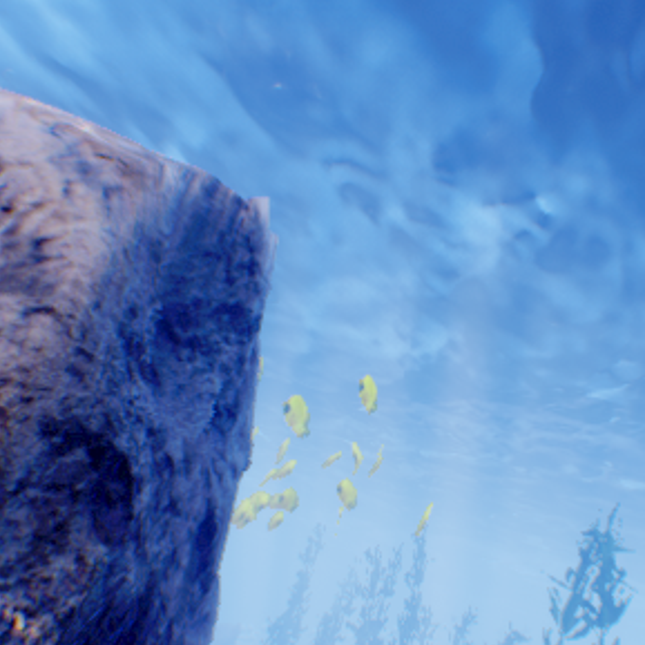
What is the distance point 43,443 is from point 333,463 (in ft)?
132

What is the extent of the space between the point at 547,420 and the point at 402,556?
5295cm

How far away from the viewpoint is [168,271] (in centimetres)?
384

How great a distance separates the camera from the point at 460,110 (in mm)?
12716

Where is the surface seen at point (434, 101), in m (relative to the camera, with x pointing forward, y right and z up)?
(12.78, 2.03, 3.74)

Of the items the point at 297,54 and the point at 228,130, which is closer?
the point at 297,54

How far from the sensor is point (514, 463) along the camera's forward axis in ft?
98.7

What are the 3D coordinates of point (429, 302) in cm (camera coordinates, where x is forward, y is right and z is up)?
(1944, 303, 45)

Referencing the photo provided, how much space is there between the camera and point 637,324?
16.7 metres

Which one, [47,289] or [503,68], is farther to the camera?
[503,68]

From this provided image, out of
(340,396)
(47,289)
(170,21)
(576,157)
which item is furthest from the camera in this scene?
(340,396)

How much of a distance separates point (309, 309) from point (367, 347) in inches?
99.7

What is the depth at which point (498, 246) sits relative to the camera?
15.9m

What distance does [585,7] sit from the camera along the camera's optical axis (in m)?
10.1

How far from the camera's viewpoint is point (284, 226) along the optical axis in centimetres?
1853

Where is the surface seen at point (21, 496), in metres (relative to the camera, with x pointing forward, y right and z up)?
(2.13, -0.85, -0.52)

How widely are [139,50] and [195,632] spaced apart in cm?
1201

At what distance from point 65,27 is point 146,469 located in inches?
538

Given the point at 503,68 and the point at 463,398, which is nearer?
the point at 503,68

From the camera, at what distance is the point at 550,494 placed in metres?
32.8

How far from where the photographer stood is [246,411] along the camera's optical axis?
5744 mm

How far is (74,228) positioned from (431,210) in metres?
13.6

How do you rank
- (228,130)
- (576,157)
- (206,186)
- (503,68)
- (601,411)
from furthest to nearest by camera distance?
(601,411) → (228,130) → (576,157) → (503,68) → (206,186)
